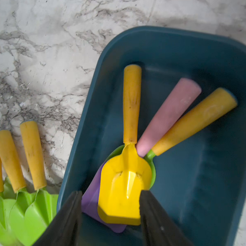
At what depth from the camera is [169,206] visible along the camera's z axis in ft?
0.636

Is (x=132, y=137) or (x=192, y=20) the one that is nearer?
(x=132, y=137)

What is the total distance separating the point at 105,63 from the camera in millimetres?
160

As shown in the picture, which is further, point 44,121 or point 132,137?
point 44,121

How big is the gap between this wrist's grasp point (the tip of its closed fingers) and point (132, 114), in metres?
0.104

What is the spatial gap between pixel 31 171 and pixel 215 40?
26.9 centimetres

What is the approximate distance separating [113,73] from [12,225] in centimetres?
25.2

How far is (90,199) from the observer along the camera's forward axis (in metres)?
0.174

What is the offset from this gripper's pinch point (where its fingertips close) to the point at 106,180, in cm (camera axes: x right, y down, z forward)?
(-1.0, 1.5, 7.5)

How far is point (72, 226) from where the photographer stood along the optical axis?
7.3 centimetres

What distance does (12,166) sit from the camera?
196 mm

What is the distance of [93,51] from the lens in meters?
0.226

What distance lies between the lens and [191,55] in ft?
0.560

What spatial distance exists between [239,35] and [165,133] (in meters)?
0.164

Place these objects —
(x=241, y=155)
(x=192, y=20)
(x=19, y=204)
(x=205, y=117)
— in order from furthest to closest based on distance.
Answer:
(x=192, y=20) > (x=19, y=204) > (x=205, y=117) > (x=241, y=155)

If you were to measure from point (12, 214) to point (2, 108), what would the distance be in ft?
0.563

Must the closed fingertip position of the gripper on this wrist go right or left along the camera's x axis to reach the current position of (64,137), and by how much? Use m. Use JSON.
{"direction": "left", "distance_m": 0.087}

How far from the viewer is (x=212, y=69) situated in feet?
0.586

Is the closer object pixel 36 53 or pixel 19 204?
pixel 19 204

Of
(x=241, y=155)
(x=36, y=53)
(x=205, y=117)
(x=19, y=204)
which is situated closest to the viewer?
(x=241, y=155)

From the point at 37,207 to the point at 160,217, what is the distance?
0.631 ft

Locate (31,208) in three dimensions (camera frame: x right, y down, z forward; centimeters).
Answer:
(-13.0, 11.4, 18.2)

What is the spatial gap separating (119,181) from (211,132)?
0.431 feet

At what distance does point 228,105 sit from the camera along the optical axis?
156 mm

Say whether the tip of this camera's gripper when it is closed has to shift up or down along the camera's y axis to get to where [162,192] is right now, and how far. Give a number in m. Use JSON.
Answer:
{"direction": "down", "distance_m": 0.038}

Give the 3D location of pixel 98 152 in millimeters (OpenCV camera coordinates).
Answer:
(-38, 41, 204)

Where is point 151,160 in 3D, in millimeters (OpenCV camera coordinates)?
(36, 47, 191)
